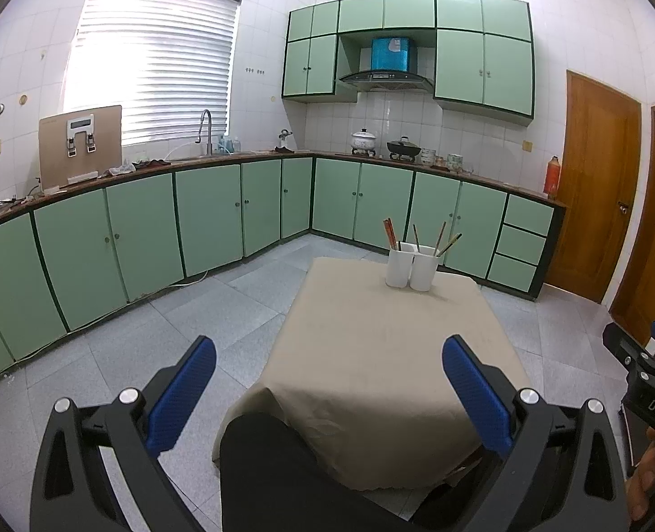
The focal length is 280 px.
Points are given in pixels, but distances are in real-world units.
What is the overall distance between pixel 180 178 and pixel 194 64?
1.140 metres

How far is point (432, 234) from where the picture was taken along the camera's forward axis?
6.798 ft

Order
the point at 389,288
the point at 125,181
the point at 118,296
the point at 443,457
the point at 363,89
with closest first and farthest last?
1. the point at 443,457
2. the point at 389,288
3. the point at 125,181
4. the point at 118,296
5. the point at 363,89

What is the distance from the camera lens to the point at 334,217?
2.534 meters

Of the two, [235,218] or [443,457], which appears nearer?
[443,457]

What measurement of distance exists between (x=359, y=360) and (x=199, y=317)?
1167mm

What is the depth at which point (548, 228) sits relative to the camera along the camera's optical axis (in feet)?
4.967

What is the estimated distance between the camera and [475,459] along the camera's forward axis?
1.570ft

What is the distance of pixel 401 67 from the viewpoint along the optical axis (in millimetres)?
1899

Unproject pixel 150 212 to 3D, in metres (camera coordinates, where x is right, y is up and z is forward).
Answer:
(-1.002, 0.298, 1.317)

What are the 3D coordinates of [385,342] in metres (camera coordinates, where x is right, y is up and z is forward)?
(0.131, -0.172, 0.602)

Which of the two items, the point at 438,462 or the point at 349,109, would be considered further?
the point at 349,109

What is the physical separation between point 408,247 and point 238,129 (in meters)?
2.117

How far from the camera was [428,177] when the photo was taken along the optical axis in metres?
1.931

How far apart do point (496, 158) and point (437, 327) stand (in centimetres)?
213.1

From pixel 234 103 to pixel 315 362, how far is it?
239.9 centimetres

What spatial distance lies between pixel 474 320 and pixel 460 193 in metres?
1.459

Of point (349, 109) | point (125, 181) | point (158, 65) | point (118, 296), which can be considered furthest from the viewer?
point (349, 109)

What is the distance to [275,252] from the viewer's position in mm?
2263

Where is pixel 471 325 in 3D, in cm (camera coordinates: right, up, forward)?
(38.9, -16.1, 66.8)

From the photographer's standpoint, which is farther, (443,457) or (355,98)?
(355,98)

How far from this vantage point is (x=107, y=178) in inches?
41.18

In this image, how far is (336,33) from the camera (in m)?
1.909
